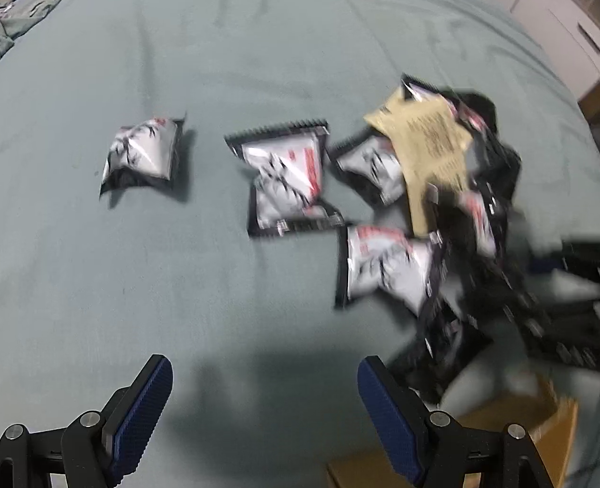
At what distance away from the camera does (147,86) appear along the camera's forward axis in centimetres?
20.3

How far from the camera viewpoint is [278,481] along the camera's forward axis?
5.75 inches

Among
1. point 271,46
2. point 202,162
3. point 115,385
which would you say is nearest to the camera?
point 115,385

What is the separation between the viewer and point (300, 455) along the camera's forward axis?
0.153 meters

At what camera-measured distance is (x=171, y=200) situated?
181 mm

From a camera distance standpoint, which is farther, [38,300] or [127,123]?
[127,123]

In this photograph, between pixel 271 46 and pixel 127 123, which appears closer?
pixel 127 123

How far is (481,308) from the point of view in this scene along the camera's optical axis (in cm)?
17.2

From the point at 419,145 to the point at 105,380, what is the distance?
0.875ft

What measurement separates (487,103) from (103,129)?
0.339 metres

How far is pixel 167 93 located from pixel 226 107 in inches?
2.17

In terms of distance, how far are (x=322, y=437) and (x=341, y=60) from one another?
31.1cm

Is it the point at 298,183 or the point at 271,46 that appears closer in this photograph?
the point at 298,183

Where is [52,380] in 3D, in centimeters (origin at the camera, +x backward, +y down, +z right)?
(-13.5, 9.2, -17.5)

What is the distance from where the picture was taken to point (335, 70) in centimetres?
23.3

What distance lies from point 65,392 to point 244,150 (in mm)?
209

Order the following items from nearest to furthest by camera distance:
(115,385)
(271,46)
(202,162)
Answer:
(115,385) → (202,162) → (271,46)

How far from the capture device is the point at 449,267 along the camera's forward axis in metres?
0.183

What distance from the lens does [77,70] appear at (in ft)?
0.662

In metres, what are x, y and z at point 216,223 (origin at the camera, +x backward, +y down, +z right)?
(-0.182, -0.014, -0.053)

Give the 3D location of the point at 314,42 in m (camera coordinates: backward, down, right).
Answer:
(-0.241, -0.202, 0.020)

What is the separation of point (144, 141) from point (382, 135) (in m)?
0.162

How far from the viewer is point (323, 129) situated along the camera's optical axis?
0.585 ft
